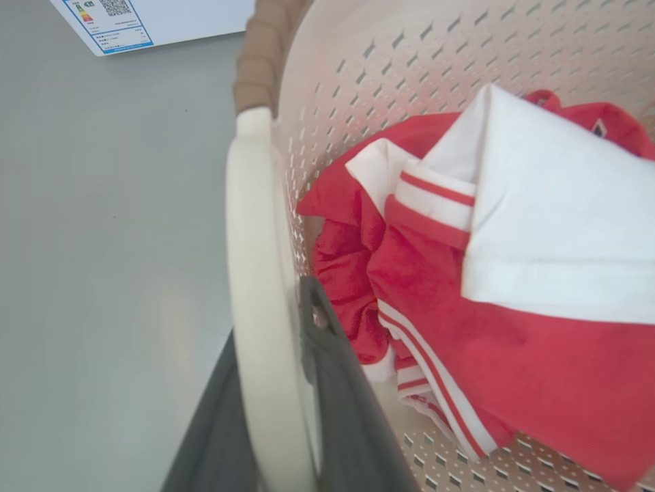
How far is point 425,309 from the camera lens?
14.4 centimetres

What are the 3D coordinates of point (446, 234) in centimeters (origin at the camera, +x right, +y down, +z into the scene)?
(4.3, -0.4, 12.9)

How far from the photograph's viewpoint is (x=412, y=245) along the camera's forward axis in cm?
14.4

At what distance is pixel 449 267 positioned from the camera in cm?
13.8

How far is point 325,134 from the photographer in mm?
159

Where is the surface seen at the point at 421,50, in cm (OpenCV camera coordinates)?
(4.2, -8.6, 14.9)

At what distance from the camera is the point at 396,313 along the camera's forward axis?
0.154 meters

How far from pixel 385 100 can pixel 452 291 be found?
0.095 meters

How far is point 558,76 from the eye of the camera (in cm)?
18.5

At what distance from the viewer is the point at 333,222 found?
173 millimetres

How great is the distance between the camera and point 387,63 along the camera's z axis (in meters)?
0.147

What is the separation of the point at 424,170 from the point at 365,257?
2.21 inches
